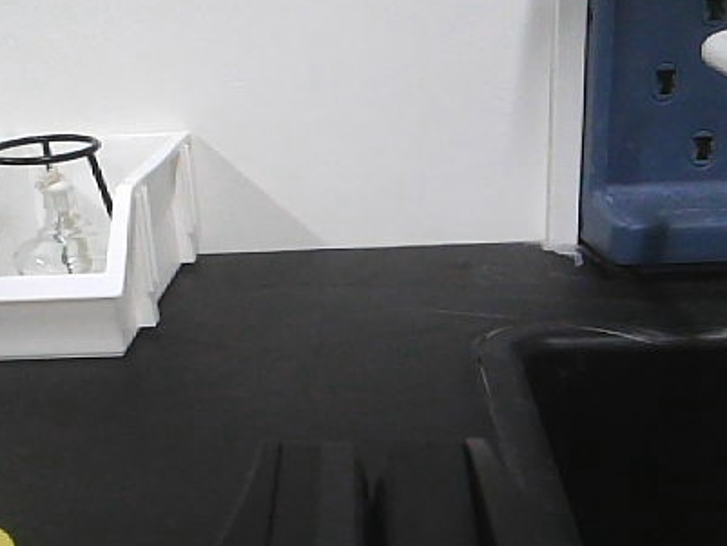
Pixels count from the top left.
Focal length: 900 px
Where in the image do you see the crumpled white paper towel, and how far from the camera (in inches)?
I'd need a view that shows the crumpled white paper towel, and this one doesn't.
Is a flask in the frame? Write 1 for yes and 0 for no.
1
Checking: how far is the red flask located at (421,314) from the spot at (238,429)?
I can't answer that: there isn't a red flask in the photo.
